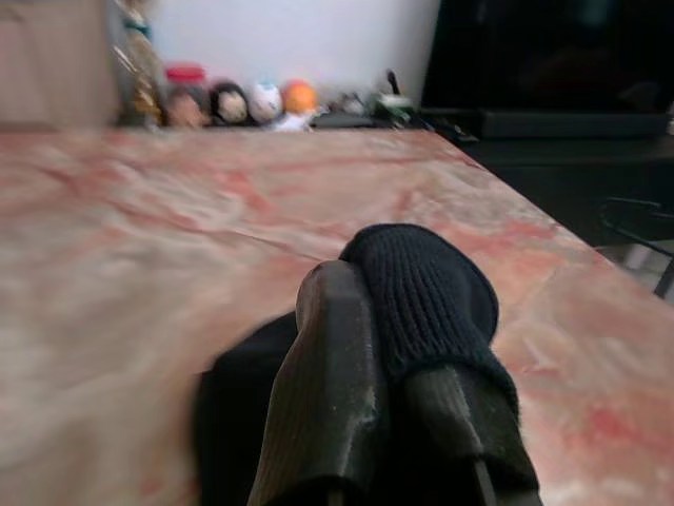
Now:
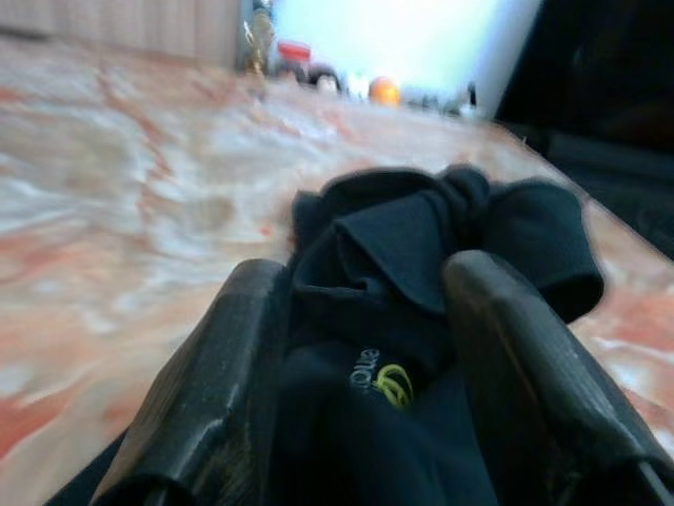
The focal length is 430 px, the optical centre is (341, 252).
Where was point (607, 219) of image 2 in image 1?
[588, 259]
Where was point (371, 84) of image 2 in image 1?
[282, 92]
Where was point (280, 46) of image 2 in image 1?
[167, 71]
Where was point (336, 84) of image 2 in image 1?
[241, 97]
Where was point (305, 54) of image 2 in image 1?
[198, 75]
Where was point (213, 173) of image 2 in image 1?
[64, 365]
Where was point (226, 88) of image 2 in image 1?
[94, 162]
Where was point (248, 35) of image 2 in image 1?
[124, 60]
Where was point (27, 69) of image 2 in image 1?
out of view
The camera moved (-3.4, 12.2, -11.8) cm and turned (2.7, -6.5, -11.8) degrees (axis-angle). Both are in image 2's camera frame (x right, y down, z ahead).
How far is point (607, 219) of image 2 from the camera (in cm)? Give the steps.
Match in image 1: (588, 259)
Lens distortion: small
Without the rotation = (588, 259) rotated by (-2.7, 6.5, 11.8) degrees = (649, 340)
Parallax in y = 340 - 219 = 121 px
Pixels from centre = 340 - 252 = 88 px
Depth = (focal length × move down - pixels from centre × move ahead) / parallax = (430 × 12.2 - 88 × (-11.8)) / 121 = (5246 - (-1038.4)) / 121 = 6284.4 / 121 = 51.9 cm
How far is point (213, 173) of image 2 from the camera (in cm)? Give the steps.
Match in image 1: (64, 365)
Lens distortion: small
Without the rotation = (64, 365) rotated by (-2.7, 6.5, 11.8) degrees = (108, 327)
Parallax in y = 327 - 173 = 154 px
Pixels from centre = 327 - 252 = 75 px
Depth = (focal length × move down - pixels from centre × move ahead) / parallax = (430 × 12.2 - 75 × (-11.8)) / 154 = (5246 - (-885)) / 154 = 6131 / 154 = 39.8 cm
